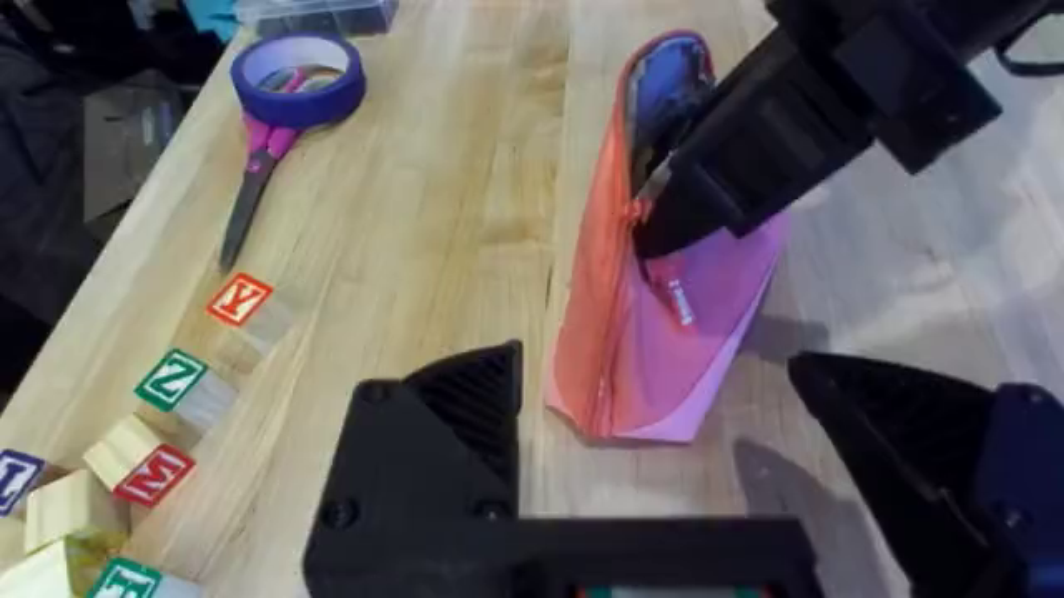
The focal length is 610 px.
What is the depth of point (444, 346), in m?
0.34
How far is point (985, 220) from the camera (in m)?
0.34
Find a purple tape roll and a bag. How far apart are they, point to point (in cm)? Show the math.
Purple tape roll: pixel (320, 107), depth ≈ 45.2 cm
Bag: pixel (659, 313), depth ≈ 26.4 cm
Offset in the image plane ≈ 26.1 cm
Depth offset = 45.2 - 26.4 = 18.8 cm
Distance = sqrt(offset in the image plane^2 + depth offset^2) = sqrt(26.1^2 + 18.8^2) = 32.2 cm
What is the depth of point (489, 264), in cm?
37.2
